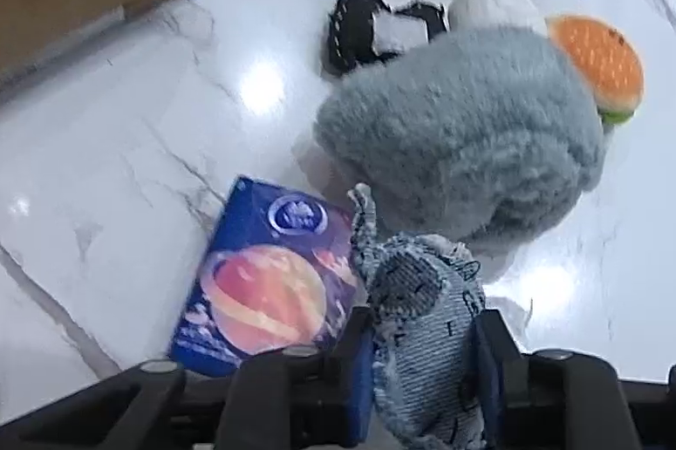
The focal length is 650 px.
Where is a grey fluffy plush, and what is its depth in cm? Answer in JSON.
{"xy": [462, 133], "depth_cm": 19.7}
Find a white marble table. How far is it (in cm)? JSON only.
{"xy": [44, 146], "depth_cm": 22.0}
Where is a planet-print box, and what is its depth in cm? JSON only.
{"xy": [262, 277], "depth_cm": 20.1}
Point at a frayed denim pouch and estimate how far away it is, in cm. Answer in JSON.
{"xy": [427, 330], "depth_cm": 13.6}
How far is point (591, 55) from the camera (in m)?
0.293
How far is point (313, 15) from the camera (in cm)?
29.5
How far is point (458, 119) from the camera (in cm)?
19.8
